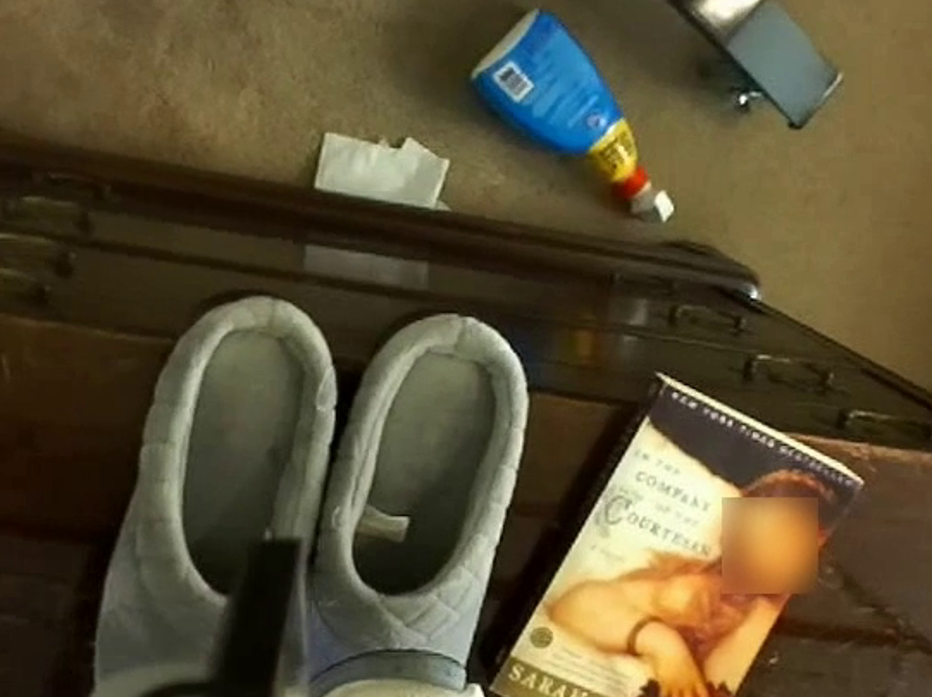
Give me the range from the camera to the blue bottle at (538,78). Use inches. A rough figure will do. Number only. 53
